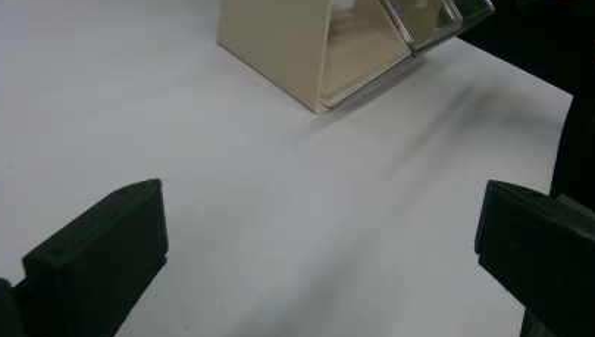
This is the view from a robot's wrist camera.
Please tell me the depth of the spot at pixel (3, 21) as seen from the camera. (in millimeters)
247 millimeters
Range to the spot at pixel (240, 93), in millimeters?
266 millimeters
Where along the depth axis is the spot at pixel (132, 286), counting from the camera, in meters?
0.076 meters
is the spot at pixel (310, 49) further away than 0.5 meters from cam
No
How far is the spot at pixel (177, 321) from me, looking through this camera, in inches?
5.5 inches
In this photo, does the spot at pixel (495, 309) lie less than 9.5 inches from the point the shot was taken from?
Yes
